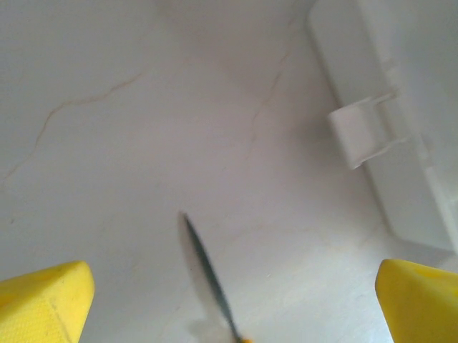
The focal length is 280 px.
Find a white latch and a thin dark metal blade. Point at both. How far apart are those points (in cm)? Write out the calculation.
White latch: pixel (366, 131), depth ≈ 22.9 cm
Thin dark metal blade: pixel (218, 293), depth ≈ 22.6 cm
Difference across the image ≈ 17.8 cm
Depth difference = 22.9 − 22.6 = 0.3 cm
Straight-line distance = √(difference across the image² + depth difference²) = √(17.8² + 0.3²) = 17.8 cm
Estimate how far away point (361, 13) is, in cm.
20.6
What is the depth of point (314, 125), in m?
0.265
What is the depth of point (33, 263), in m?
0.191
